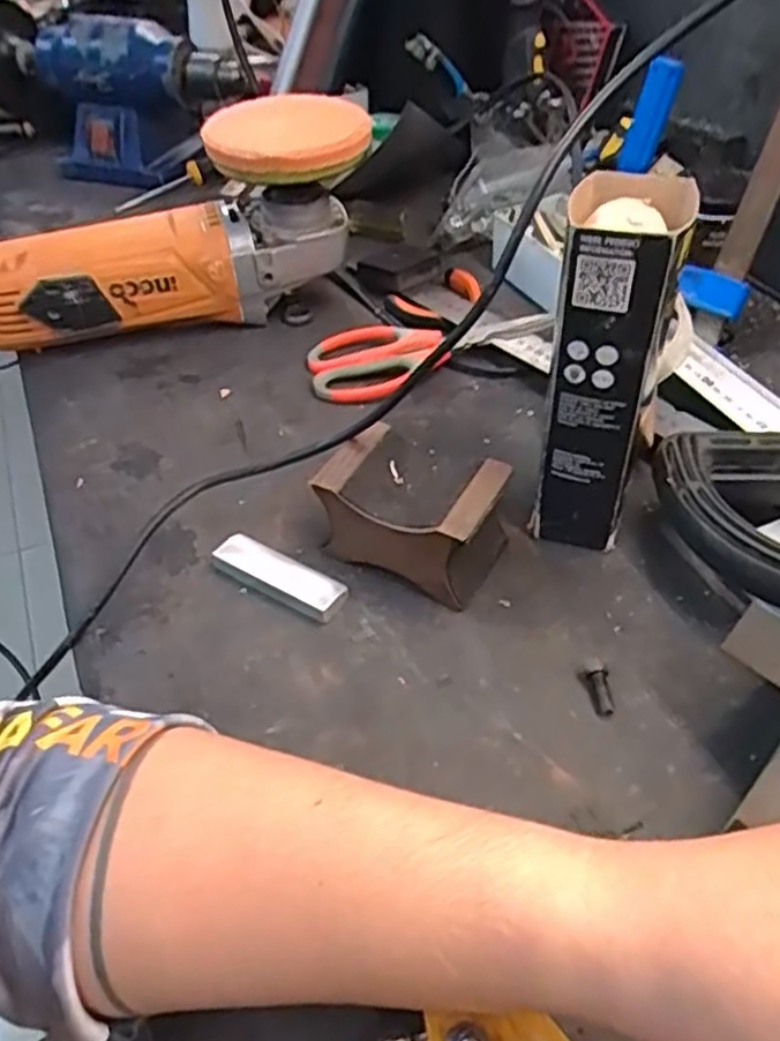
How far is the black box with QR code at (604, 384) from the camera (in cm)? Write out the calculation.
Opposite edges: (639, 173), (561, 543)
True size parallel to the image plane ≈ 20.2 cm
Size in pixels = √((639 − 561)² + (543 − 173)²) = 378 px
Focal length ≈ 790 px
Depth = focal length × true size ÷ size in pixels = 790 × 20.2 ÷ 378 = 42.2 cm
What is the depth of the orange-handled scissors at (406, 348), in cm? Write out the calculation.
Opposite edges: (310, 376), (553, 328)
True size parallel to the image plane ≈ 18.6 cm
Size in pixels = √((553 − 310)² + (376 − 328)²) = 248 px
Depth = focal length × true size ÷ size in pixels = 790 × 18.6 ÷ 248 = 59.3 cm
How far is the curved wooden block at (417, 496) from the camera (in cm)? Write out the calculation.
Opposite edges: (319, 469), (503, 551)
True size parallel to the image plane ≈ 11.5 cm
Size in pixels = √((503 − 319)² + (551 − 469)²) = 201 px
Depth = focal length × true size ÷ size in pixels = 790 × 11.5 ÷ 201 = 45.2 cm
